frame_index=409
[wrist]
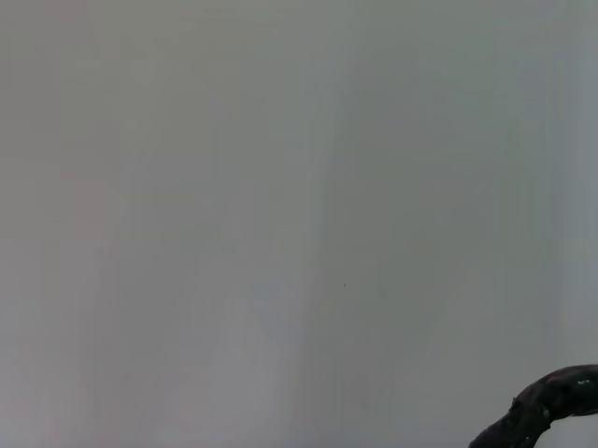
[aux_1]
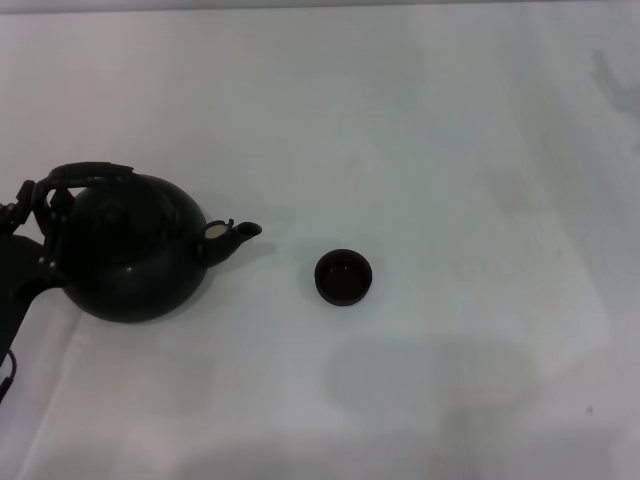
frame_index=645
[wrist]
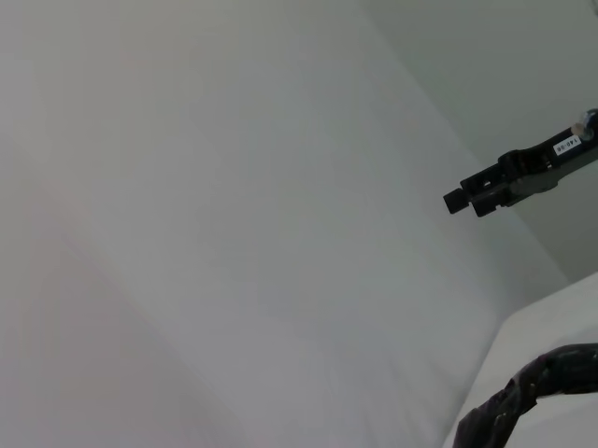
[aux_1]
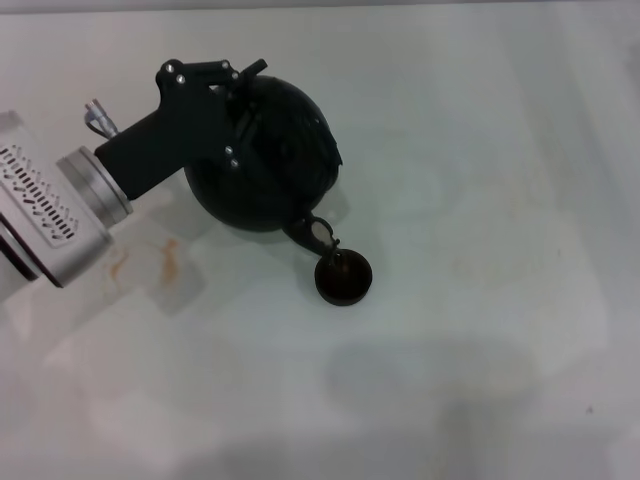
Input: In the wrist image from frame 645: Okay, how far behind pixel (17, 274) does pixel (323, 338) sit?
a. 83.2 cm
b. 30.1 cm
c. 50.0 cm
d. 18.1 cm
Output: d
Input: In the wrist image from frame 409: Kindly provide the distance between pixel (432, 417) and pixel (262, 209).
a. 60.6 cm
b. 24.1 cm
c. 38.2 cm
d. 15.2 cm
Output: b
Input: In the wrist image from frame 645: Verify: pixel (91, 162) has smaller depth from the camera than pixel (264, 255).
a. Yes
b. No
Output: a
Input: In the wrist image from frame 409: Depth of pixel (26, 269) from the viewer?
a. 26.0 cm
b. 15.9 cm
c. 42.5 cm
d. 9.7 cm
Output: c
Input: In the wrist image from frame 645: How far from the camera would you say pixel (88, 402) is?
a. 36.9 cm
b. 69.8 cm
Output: a
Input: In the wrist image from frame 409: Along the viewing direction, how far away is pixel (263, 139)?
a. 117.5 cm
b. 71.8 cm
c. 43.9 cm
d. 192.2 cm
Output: c
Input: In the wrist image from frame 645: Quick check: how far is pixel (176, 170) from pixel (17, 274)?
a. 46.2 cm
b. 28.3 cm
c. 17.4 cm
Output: c
